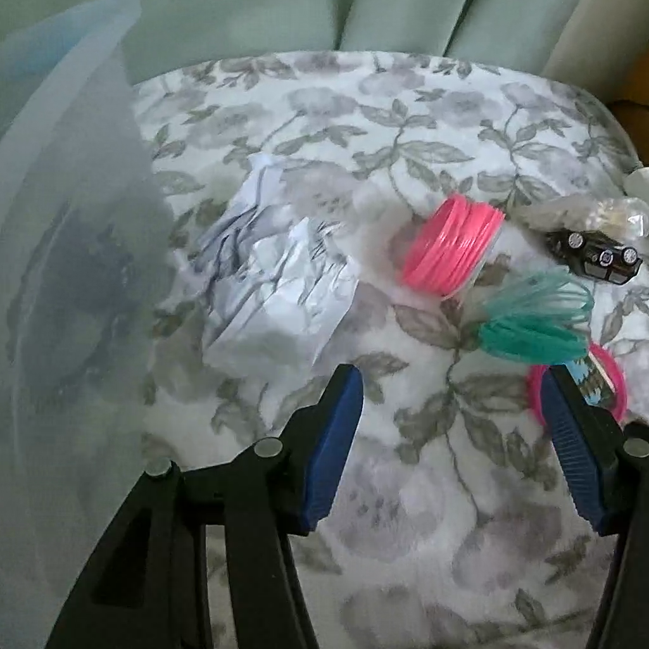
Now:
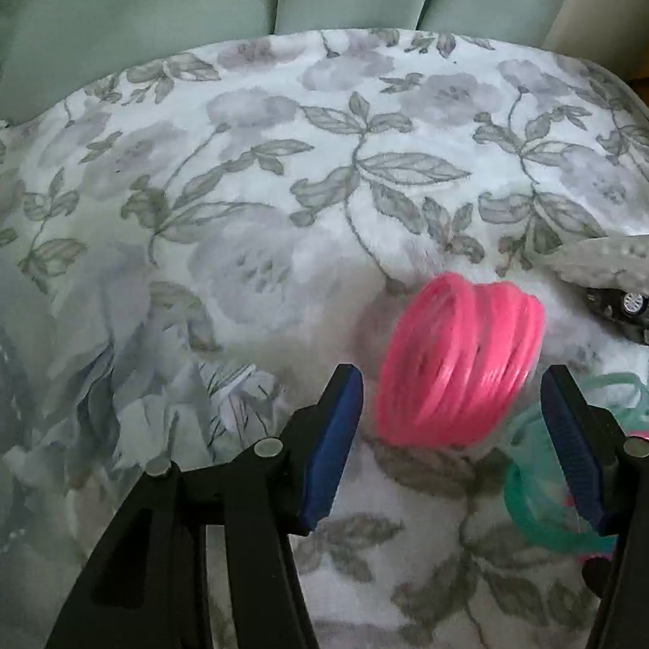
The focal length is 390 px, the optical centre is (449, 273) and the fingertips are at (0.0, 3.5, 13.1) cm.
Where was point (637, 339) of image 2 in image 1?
[581, 270]
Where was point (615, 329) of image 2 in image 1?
[565, 263]
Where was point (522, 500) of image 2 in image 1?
[492, 359]
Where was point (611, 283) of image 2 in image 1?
[559, 225]
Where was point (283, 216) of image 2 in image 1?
[347, 172]
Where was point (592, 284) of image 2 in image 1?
[548, 228]
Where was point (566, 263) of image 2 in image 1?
[532, 213]
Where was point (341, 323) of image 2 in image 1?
[382, 236]
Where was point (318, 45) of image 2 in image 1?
[370, 62]
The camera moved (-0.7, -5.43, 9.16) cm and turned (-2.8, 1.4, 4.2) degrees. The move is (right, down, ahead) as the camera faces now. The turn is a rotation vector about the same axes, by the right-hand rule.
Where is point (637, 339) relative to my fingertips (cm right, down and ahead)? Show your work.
Match in image 1: (581, 270)
Lens distortion: too large to triangulate
Depth by eye ≈ 17.6 cm
Right of the camera ≈ 9.4 cm
Down from the camera ≈ 3.3 cm
From the fingertips = (right, down, depth) - fingertips = (9.4, 3.3, 17.6) - (0.0, 3.5, 13.1) = (9.4, -0.2, 4.5) cm
Between the fingers? no
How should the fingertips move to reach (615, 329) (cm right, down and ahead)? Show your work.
Match in image 1: (565, 263)
Lens distortion: small
Without the rotation = (565, 263) rotated by (2.8, -1.4, -4.2) degrees = (553, 236)
Shift in y = 236 - 329 = -93 px
Pixels from centre = 236 - 273 = -37 px
Depth = (focal length * move down - pixels from centre * move ahead) / shift = (390 * (-5.43) - (-37) * 9.16) / (-93) = (-2117.7 - (-338.92)) / (-93) = -1778.78 / (-93) = 19.1 cm
Right of the camera ≈ 8.8 cm
Down from the camera ≈ 3.0 cm
From the fingertips = (right, down, depth) - fingertips = (8.8, 3.0, 19.1) - (0.0, 3.5, 13.1) = (8.8, -0.5, 6.0) cm
Between the fingers? no
